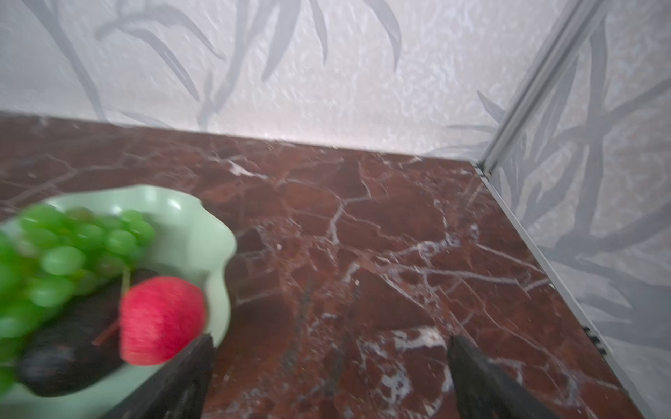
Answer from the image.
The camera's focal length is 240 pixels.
Prompt: Distance the end effector must still advance to draw even with the dark avocado? Round it.
Response: In the gripper's forward direction, the gap from the tips to the dark avocado measures 4 cm.

Prompt: how far should the hand go to the side and up or down to be in front of the dark avocado
Round it.
Response: Pointing the fingers straight at the dark avocado calls for a shift of 17 cm left and 6 cm down.

Prompt: Quick check: fingertips to the fruit bowl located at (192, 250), along the approach axis, how far? Round it.
Response: The forward offset of the fruit bowl from the gripper's fingertips along the gripper's pointing direction is 14 cm.

Prompt: How far off is the red apple from the hand's fingertips? Round it.
Response: The gap between the jaw tips and the red apple is about 13 cm.

